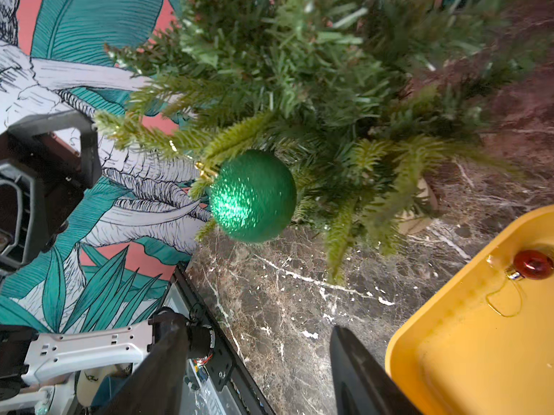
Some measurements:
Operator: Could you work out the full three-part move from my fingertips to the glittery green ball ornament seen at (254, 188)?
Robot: left 0.001 m, up 0.036 m, forward 0.059 m
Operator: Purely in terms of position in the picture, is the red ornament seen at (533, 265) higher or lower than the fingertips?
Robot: higher
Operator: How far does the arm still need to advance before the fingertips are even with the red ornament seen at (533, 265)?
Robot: 0.131 m
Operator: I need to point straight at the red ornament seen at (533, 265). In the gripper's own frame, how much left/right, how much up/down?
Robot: right 0.277 m, down 0.071 m
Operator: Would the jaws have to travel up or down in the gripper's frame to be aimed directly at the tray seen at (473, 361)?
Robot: down
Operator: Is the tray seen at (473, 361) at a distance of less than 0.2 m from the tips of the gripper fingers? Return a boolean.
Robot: false
